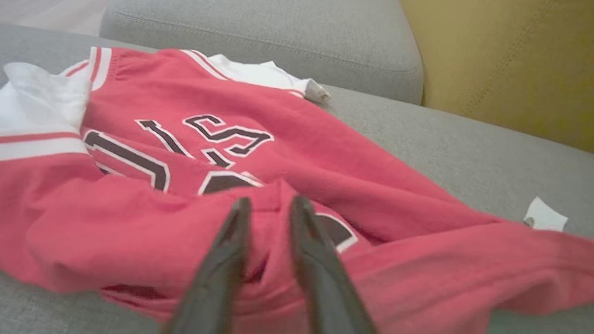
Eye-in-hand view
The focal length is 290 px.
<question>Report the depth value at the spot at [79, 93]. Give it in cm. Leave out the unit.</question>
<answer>15.8</answer>
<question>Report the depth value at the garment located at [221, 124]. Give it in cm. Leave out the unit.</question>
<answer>19.5</answer>
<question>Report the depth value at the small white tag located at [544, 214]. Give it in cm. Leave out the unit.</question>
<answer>22.5</answer>
